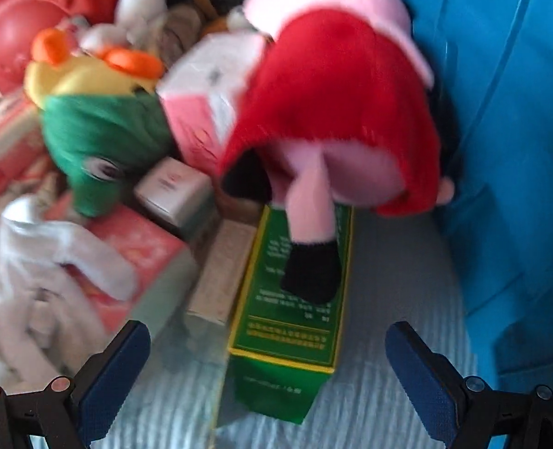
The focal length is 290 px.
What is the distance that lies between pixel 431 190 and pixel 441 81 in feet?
0.24

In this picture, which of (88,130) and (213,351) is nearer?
(88,130)

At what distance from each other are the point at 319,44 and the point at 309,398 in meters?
0.16

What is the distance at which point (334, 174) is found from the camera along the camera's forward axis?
0.11 meters

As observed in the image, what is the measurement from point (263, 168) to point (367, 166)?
0.05 m

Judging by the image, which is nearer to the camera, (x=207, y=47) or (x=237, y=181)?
(x=237, y=181)

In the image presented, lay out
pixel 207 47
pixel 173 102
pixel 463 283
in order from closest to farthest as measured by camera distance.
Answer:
pixel 173 102 < pixel 207 47 < pixel 463 283

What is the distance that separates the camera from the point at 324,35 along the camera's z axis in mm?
104

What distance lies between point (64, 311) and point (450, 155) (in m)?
0.22

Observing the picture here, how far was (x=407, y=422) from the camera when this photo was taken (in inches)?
5.45

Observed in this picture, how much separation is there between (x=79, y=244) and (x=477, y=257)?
0.753 ft

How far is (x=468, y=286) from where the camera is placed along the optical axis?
0.548 feet

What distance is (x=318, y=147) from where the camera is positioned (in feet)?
0.35

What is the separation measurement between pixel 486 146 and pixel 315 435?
0.18 m

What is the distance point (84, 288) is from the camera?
12.4cm

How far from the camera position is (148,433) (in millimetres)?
130

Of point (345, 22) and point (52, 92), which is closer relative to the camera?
point (345, 22)

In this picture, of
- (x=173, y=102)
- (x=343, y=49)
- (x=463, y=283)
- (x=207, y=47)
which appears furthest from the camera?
(x=463, y=283)

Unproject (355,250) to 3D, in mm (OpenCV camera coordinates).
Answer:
(58, 19, 204)

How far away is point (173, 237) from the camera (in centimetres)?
15.5

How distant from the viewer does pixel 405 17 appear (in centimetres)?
12.7

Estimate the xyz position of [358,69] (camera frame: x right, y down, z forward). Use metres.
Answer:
(0.031, -0.059, 0.094)

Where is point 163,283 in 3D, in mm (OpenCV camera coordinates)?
(-63, 33, 149)
